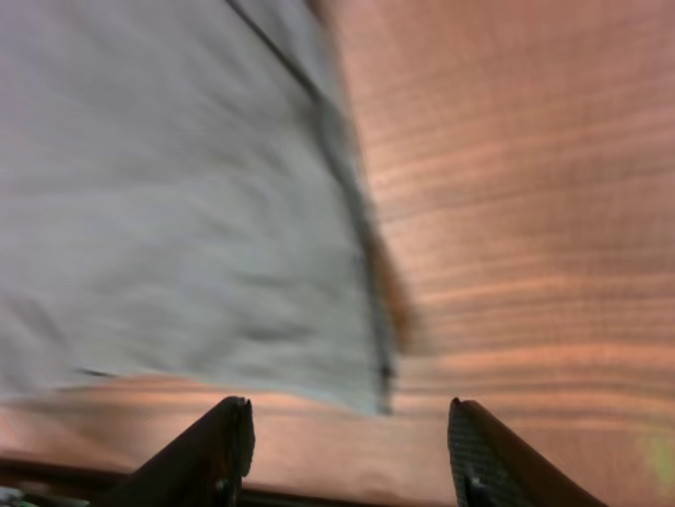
1. From this vantage point, how far off is the spot at pixel x=331, y=65? In inches, please. Reply in plain English.
4.5 inches or so.
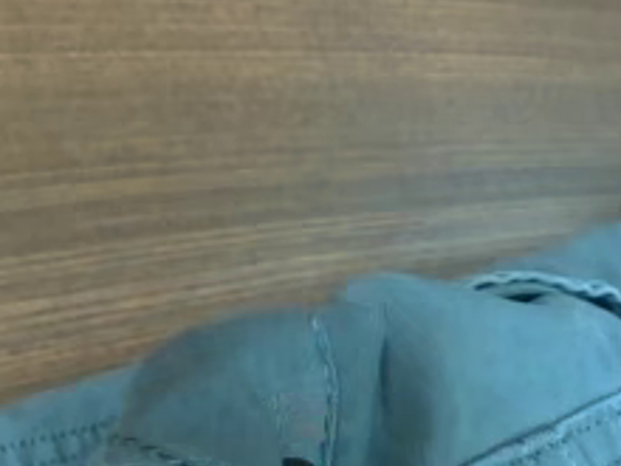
2. From this vantage point, how far off is the spot at pixel x=134, y=7? In inches, please. Reply in plain English.
12.1 inches or so.
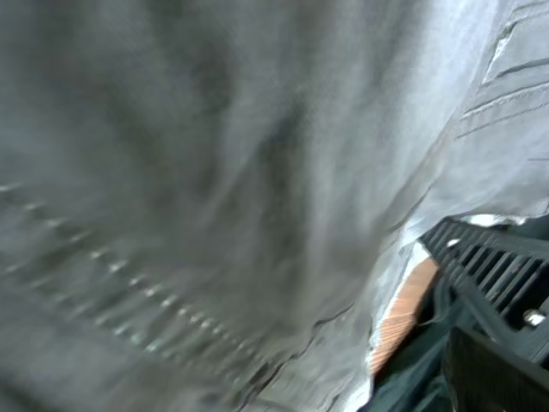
3. From this vantage point, how far off is the spot at pixel x=88, y=17? In inches, please. Reply in plain English.
2.6 inches or so.
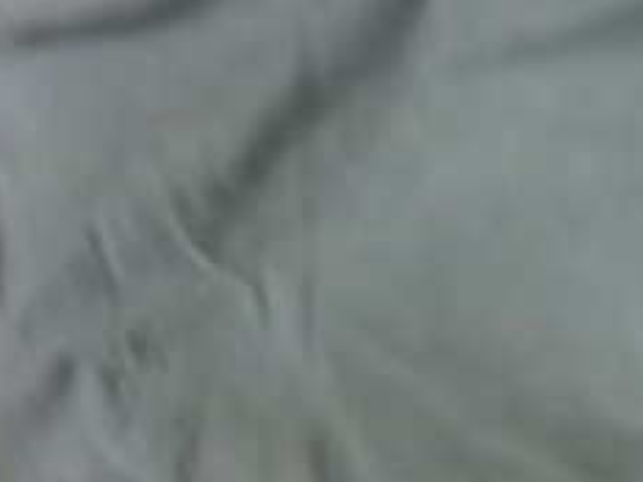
4. From this vantage point, how far off is the spot at pixel x=503, y=416? In inches, please. Reply in plain English.
10.1 inches or so.
